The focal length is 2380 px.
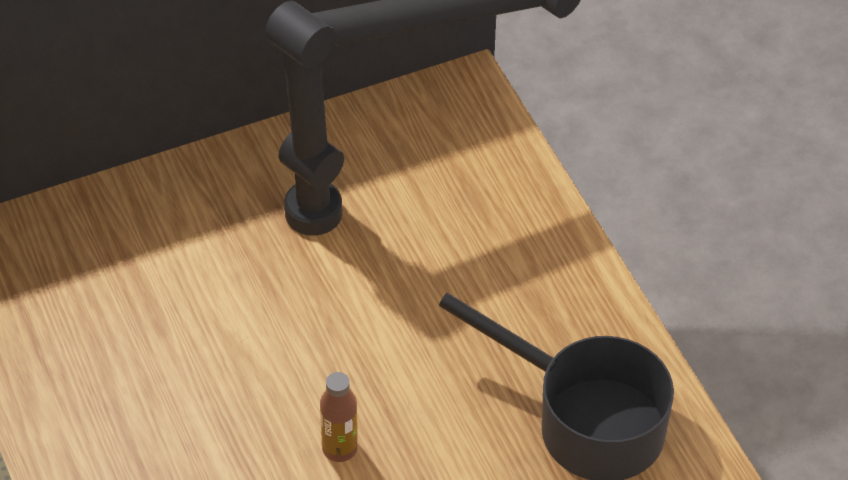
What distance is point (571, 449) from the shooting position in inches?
121.04

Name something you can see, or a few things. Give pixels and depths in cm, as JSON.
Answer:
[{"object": "bottle", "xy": [338, 419], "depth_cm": 304.8}]

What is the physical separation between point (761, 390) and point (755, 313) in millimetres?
167

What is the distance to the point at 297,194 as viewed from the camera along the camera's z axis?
3.337 metres

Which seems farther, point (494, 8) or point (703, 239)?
point (703, 239)

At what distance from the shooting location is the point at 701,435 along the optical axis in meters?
3.155

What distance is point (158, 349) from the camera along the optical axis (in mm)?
3236

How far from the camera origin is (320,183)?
3.282 metres

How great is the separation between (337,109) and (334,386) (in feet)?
2.061

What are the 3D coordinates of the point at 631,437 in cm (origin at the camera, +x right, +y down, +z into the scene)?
(27.5, 26.1, 314.7)

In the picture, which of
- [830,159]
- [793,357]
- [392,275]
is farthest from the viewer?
[830,159]

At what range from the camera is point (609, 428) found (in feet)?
10.354

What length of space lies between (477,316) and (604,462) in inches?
10.03

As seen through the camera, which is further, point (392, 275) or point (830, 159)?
point (830, 159)

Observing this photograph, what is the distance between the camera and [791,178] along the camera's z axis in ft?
14.403

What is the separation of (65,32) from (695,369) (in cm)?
140.8

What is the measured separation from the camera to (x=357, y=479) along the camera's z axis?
3.106 metres

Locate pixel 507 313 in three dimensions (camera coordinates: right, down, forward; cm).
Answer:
(11.5, 10.1, 328.1)
